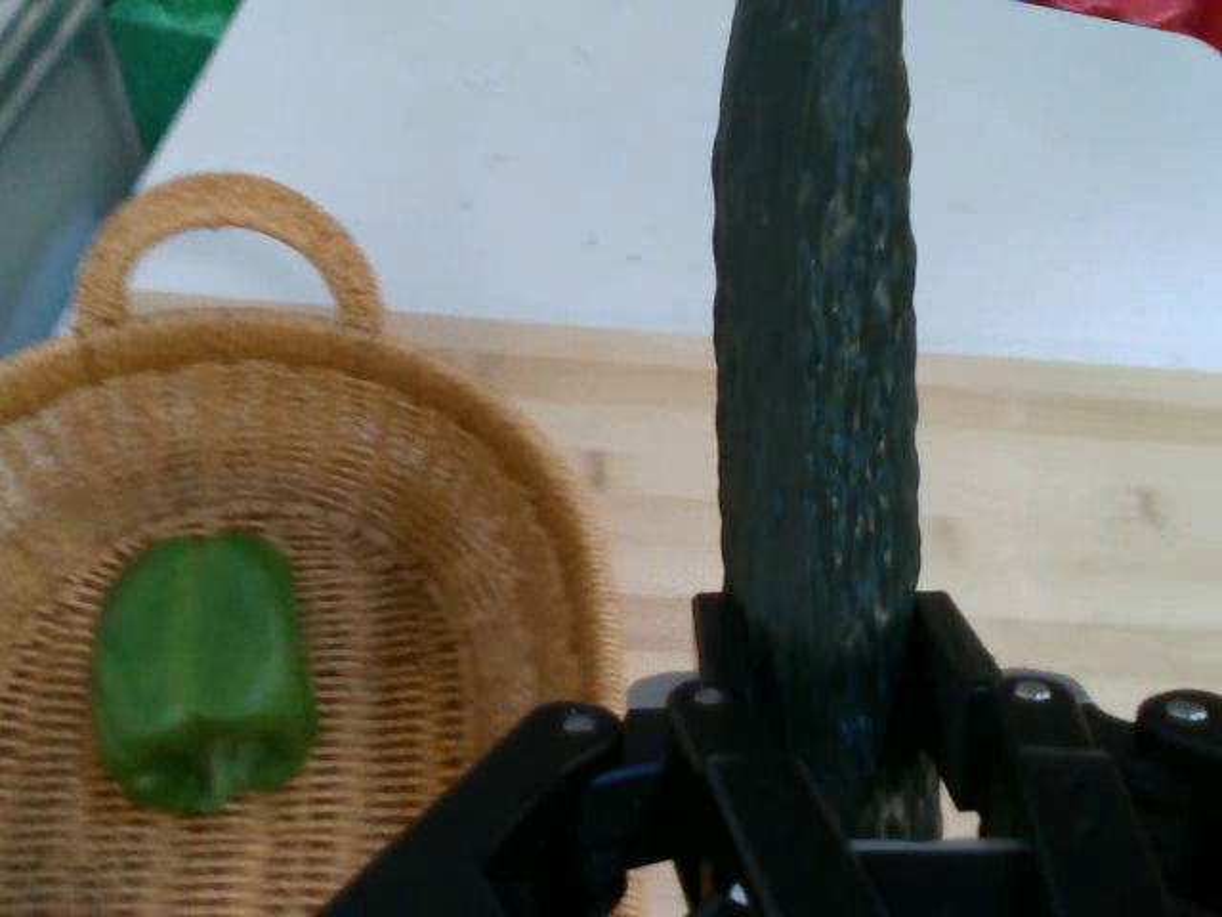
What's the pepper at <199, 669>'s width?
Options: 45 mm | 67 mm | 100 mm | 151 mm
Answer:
67 mm
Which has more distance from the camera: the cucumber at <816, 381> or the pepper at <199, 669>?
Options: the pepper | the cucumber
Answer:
the pepper
